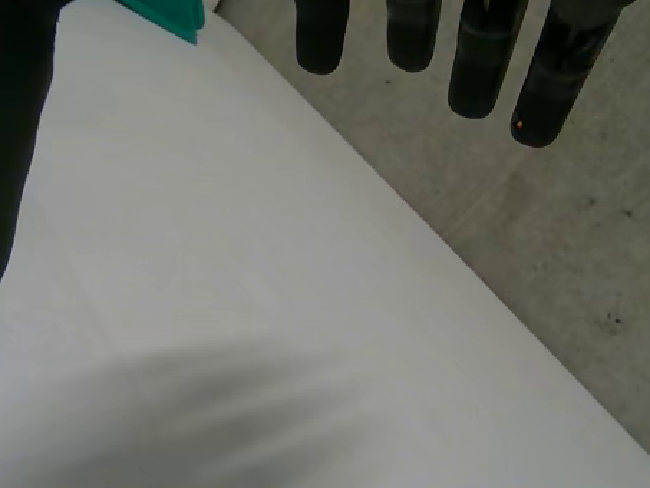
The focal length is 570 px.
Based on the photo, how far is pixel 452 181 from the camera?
0.742 m

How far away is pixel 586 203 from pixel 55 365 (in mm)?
595

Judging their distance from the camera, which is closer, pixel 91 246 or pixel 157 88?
pixel 91 246

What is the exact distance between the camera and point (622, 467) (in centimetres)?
52.5

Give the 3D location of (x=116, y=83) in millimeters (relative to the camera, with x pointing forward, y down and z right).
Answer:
(480, -136, -177)

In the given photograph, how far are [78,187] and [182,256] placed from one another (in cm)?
7.4

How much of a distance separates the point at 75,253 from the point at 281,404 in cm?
13.3

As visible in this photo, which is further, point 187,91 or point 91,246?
point 187,91

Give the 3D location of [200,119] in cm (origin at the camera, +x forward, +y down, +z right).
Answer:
(53.4, -11.7, -11.8)

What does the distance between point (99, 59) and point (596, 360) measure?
600 millimetres

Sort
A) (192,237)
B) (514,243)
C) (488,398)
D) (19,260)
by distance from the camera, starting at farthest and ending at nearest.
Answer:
(514,243)
(488,398)
(192,237)
(19,260)

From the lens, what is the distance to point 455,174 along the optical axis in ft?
2.426

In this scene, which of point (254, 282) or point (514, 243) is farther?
point (514, 243)

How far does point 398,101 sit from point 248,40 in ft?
1.010

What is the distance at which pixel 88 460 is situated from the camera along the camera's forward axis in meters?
0.203

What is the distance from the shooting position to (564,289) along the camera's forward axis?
2.169ft

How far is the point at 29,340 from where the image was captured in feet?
0.745

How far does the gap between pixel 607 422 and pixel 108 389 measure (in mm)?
551

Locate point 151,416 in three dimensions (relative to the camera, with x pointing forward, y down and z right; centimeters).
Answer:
(23.6, 7.4, -7.5)

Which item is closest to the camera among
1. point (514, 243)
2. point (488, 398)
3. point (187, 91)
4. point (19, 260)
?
point (19, 260)

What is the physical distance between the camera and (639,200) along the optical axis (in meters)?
0.622

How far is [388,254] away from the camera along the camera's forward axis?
1.869ft

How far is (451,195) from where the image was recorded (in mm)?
742
